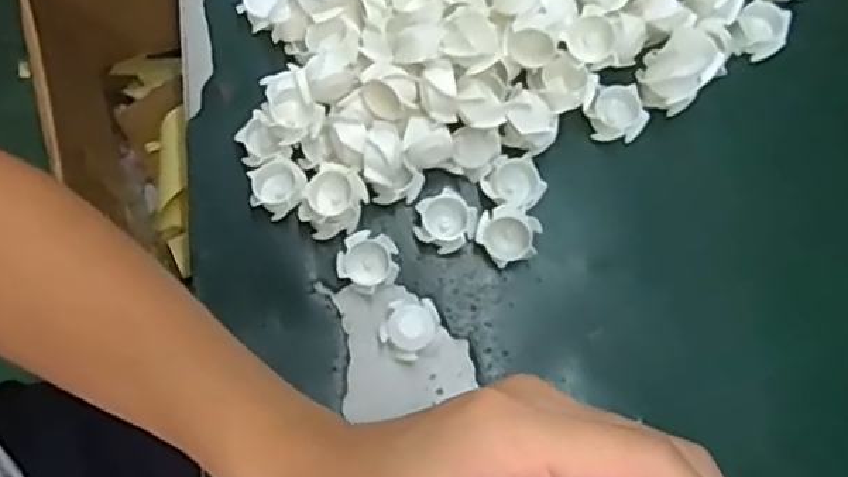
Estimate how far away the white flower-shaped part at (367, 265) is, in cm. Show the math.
Edge pixels: (335, 262), (398, 263)
True size ≈ 3.3 cm
Size in the image = √((398 - 335)² + (263 - 262)²) = 63 px
Focal length ≈ 840 px
Depth = focal length × true size / size in the image = 840 × 3.3 / 63 = 44.0 cm
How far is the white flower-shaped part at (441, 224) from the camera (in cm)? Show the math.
Edge pixels: (446, 186), (446, 254)
True size ≈ 3.7 cm
Size in the image = 254 - 186 = 68 px
Depth = focal length × true size / size in the image = 840 × 3.7 / 68 = 45.7 cm
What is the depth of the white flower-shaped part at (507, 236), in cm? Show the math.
Edge pixels: (475, 230), (540, 230)
True size ≈ 3.5 cm
Size in the image = 540 - 475 = 65 px
Depth = focal length × true size / size in the image = 840 × 3.5 / 65 = 45.2 cm
